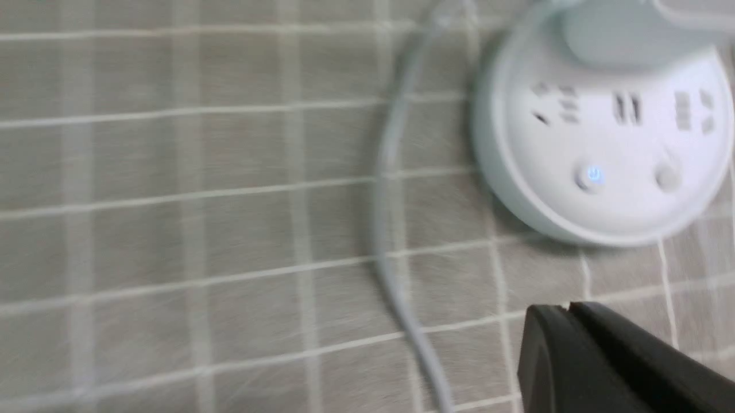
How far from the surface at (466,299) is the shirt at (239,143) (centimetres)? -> This photo doesn't show any shirt.
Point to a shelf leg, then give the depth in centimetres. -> This photo doesn't show any shelf leg.
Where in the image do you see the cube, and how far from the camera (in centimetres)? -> I don't see any cube in this image.
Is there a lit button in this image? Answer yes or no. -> yes
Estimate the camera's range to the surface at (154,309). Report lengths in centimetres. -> 23.9 centimeters
